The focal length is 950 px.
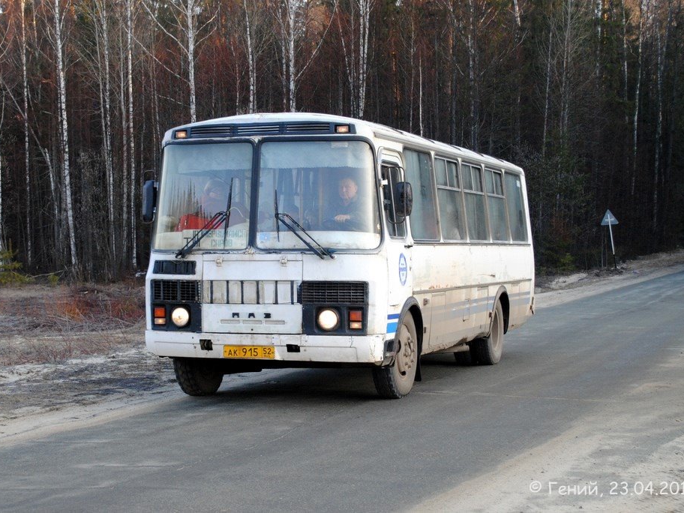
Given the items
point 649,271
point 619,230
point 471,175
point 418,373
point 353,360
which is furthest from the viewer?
point 619,230

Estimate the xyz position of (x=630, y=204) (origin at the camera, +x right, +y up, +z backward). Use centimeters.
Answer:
(1943, 351, -6404)

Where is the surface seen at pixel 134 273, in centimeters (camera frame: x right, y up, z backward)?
(-798, -65, -3625)

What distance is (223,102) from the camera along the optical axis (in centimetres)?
4963

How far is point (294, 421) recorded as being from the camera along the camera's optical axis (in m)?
8.90

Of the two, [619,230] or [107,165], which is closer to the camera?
[107,165]

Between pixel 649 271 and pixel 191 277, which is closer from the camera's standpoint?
pixel 191 277

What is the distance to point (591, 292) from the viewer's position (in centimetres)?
2933

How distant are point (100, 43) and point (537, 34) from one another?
2728 cm

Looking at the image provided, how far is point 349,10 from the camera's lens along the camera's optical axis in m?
44.9

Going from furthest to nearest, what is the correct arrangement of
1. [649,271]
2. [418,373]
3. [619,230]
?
[619,230] → [649,271] → [418,373]

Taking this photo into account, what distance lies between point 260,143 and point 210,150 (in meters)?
0.57

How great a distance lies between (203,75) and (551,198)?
19399mm

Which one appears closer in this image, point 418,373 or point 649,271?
point 418,373

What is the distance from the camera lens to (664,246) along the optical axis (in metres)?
66.6

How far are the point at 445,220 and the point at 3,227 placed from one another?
32.1 metres

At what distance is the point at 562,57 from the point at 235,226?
45.6 metres

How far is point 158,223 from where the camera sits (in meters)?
10.0

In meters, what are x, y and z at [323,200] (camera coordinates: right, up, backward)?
(-0.19, 0.56, -9.55)

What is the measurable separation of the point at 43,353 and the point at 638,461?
931 cm

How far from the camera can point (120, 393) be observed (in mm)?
10844

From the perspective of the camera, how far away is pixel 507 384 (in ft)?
37.9

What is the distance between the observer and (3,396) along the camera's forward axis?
1051 centimetres
